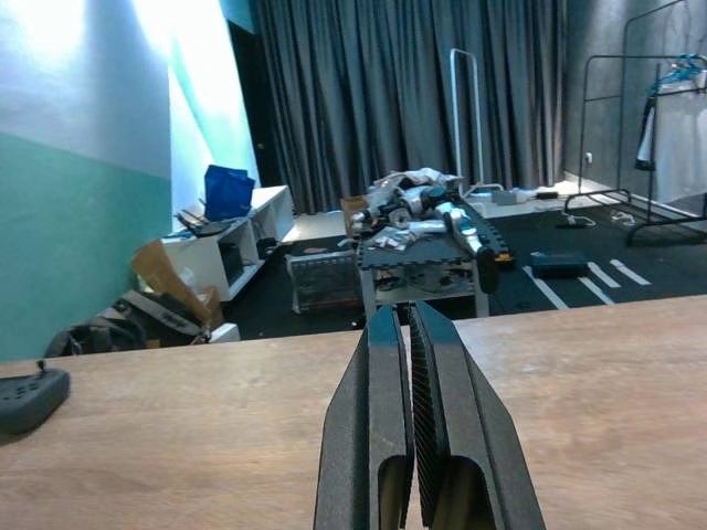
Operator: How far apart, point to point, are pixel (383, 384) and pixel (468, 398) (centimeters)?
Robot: 1.4 cm
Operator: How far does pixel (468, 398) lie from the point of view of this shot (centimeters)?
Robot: 7.5 cm
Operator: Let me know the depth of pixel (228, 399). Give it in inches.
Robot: 17.6 in
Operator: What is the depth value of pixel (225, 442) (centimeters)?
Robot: 39.0 cm
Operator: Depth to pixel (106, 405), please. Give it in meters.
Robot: 0.465 m
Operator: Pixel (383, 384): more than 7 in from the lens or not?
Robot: no
